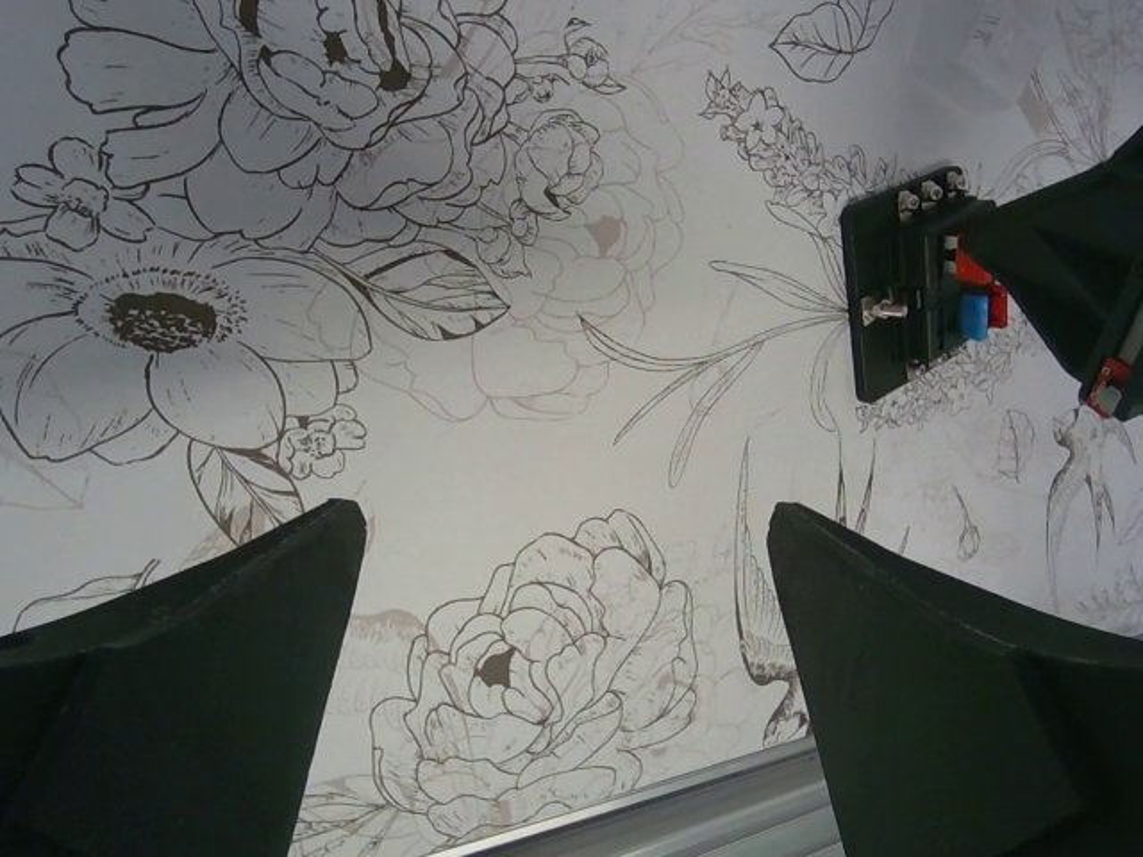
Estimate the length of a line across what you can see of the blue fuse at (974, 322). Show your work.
Real span: about 1.9 cm
Endpoints: (974, 295), (974, 340)
Apparent span = 340 - 295 = 45 px
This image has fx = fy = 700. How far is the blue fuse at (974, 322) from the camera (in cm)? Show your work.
Distance from the camera = focal length * real span / apparent span = 700 * 1.9 / 45 = 29.6 cm
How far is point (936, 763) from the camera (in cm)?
8.1
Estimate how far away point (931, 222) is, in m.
0.276
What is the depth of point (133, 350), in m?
0.170
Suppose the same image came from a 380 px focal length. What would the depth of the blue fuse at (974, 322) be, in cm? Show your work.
Distance from the camera = focal length * real span / apparent span = 380 * 1.9 / 45 = 16.0 cm
